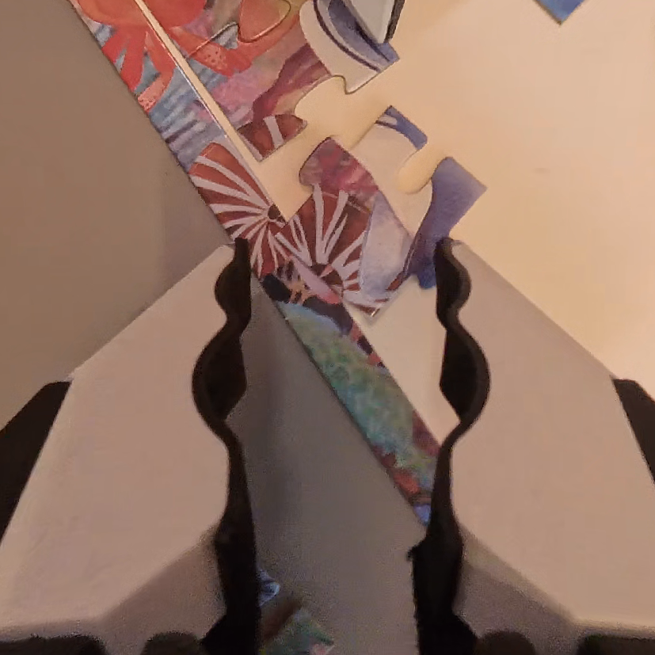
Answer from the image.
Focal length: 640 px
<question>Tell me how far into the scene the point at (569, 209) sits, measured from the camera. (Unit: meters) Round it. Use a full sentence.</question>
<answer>Seen from the camera, the point at (569, 209) lies at a depth of 0.16 m.</answer>
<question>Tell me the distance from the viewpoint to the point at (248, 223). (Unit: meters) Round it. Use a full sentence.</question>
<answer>The point at (248, 223) is at a depth of 0.17 m.</answer>
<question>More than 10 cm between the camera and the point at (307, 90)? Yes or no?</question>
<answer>yes</answer>
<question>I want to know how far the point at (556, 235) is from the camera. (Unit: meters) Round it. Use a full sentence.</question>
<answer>The camera is separated from the point at (556, 235) by 0.16 m.</answer>
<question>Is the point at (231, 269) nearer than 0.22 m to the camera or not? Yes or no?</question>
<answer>yes</answer>
